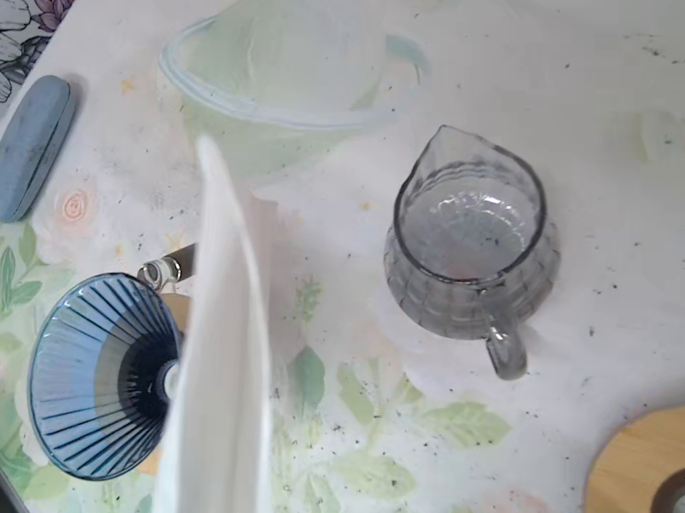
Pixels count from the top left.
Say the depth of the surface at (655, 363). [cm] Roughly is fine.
~33 cm

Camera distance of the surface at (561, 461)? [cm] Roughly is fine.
~33 cm

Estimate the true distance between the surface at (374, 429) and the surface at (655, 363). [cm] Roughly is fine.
~18 cm

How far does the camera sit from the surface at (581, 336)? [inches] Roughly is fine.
~14 in

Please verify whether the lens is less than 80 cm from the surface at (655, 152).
yes

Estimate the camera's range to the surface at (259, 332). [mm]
~108 mm

